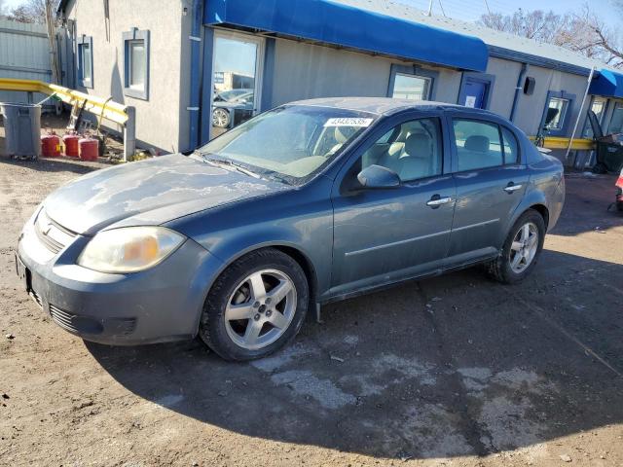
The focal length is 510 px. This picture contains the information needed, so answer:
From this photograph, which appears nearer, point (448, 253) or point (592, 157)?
point (448, 253)

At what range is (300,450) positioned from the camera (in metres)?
2.57

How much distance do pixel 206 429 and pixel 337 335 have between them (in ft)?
4.43

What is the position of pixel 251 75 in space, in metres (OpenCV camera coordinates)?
(-1.09, -2.88, 9.35)

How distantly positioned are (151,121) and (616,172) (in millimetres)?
14305

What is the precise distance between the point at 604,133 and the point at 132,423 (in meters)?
20.2

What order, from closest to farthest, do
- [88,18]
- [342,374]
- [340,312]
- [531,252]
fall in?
[342,374] → [340,312] → [531,252] → [88,18]

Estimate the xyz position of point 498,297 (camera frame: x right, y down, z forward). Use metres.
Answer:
(1.76, 0.60, 4.83)

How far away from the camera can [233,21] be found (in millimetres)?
7770

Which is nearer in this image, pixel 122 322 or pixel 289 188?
pixel 122 322

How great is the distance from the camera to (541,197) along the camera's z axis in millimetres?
5074

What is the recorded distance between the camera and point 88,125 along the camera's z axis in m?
12.6

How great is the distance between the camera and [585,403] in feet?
10.6

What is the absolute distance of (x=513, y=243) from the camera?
197 inches

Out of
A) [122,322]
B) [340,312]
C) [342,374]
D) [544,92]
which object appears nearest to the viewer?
[122,322]

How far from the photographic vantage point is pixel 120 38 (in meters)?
10.9

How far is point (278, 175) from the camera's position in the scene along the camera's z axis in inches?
141

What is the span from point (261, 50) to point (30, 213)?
505 cm

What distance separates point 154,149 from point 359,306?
6.74 meters

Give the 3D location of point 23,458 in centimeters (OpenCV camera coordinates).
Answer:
(-132, 103, 235)

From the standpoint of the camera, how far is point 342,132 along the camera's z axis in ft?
12.6

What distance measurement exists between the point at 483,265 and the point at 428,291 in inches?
28.3

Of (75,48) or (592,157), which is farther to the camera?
(592,157)
